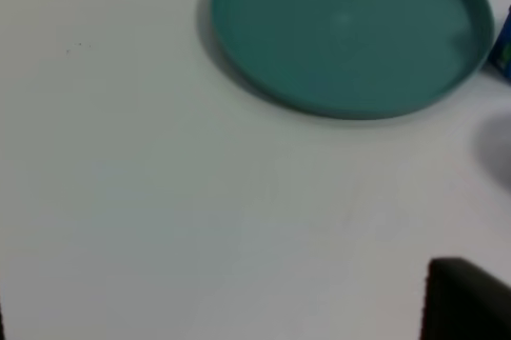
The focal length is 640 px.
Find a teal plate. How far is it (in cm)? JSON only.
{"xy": [353, 17], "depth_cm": 48.1}
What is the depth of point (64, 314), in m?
0.335
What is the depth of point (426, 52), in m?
0.455
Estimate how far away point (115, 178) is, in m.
0.392
